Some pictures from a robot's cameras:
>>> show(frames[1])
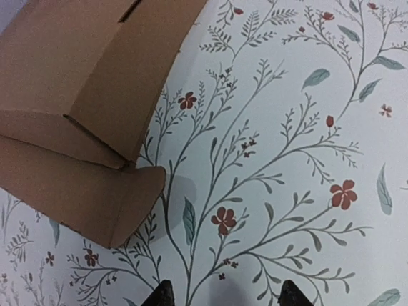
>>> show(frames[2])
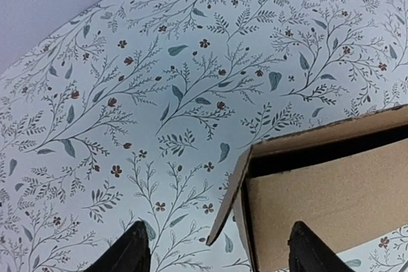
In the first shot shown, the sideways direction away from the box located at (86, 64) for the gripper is right.
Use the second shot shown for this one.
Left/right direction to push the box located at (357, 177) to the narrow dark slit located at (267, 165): left.
